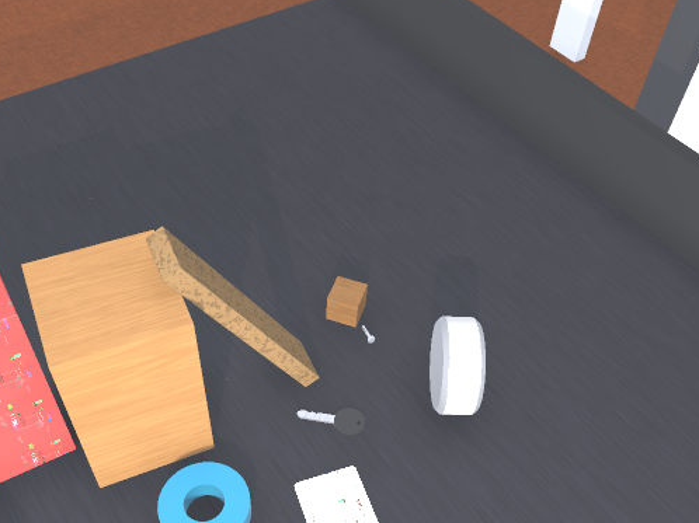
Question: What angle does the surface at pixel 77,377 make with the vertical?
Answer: 0°

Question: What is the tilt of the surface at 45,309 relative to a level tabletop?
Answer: 0°

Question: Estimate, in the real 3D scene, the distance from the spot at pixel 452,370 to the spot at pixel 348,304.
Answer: 14.0cm

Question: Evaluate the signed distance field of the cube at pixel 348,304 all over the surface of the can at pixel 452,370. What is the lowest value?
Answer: 7.6cm

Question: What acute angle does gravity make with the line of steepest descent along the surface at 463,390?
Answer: 25°

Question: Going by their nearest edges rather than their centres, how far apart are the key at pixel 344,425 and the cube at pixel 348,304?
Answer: 9.5cm

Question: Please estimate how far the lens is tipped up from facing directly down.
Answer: 44°

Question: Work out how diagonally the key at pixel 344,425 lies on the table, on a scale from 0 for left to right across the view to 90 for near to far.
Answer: 1°

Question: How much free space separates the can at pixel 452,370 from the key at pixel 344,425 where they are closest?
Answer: 6.1cm

